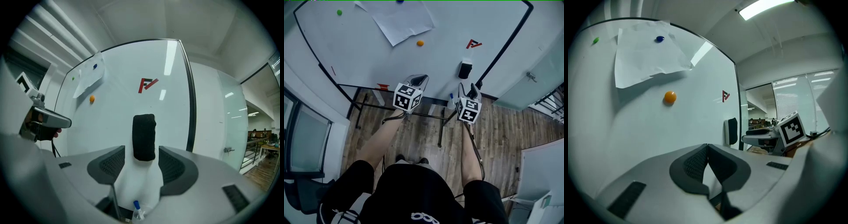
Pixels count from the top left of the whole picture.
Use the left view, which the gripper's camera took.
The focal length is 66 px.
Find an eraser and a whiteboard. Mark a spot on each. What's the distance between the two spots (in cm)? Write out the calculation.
Eraser: pixel (144, 137), depth: about 15.0 cm
Whiteboard: pixel (114, 98), depth: about 22.2 cm
Offset across the image: about 14.7 cm
Depth offset = 22.2 - 15.0 = 7.2 cm
Distance = sqrt(offset across the image^2 + depth offset^2) = sqrt(14.7^2 + 7.2^2) = 16.4 cm
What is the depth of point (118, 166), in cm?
7.8
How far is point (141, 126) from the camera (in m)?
0.156
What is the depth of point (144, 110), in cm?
19.1
